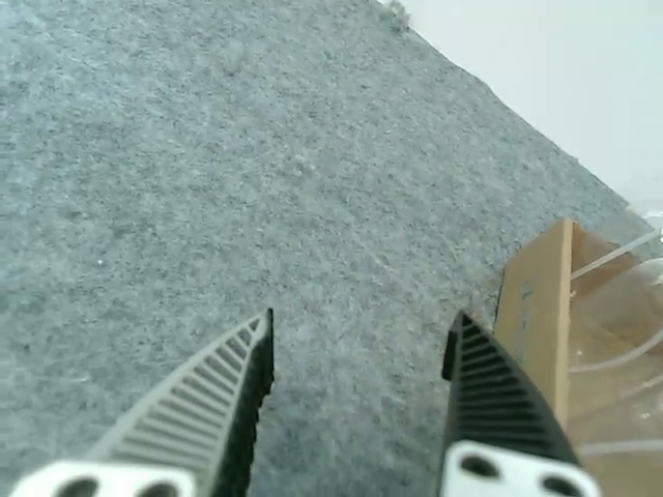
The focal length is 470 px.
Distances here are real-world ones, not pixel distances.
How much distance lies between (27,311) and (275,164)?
124 mm

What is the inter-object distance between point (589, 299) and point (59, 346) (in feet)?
0.84

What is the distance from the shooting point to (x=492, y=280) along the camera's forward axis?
10.49 inches

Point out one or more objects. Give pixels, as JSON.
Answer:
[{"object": "box", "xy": [534, 300]}]

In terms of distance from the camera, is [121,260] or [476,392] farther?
[121,260]

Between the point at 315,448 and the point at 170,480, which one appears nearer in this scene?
the point at 170,480

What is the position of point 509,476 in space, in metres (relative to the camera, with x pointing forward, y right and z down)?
(0.071, 0.028, 0.035)

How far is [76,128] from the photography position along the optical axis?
20.0cm

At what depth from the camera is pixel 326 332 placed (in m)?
0.20

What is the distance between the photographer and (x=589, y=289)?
0.26 metres

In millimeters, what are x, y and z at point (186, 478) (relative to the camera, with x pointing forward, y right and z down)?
(71, -21, 35)

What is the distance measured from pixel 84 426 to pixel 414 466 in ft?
0.42

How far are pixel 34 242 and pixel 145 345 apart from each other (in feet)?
0.18

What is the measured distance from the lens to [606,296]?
25.8 centimetres

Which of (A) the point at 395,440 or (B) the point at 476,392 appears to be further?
(A) the point at 395,440

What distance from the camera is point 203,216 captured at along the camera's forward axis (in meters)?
0.20

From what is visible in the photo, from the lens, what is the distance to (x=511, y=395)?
0.307 feet

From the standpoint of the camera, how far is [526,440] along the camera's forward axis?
81mm
